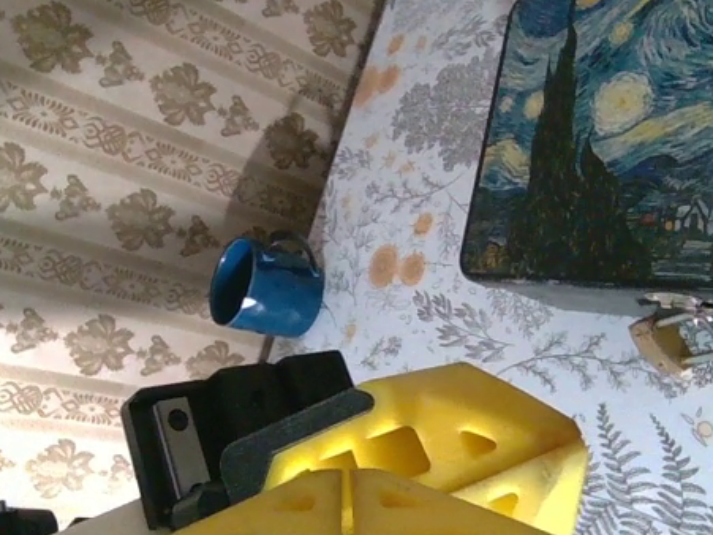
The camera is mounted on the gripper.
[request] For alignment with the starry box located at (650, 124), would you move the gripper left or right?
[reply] right
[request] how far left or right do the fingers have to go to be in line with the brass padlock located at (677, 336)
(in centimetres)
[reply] right 16.7cm
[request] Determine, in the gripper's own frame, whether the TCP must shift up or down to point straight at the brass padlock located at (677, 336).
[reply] down
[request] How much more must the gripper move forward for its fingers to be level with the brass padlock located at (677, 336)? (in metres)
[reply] 0.188m
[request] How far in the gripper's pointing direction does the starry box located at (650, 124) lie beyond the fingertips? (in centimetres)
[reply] 20.5cm
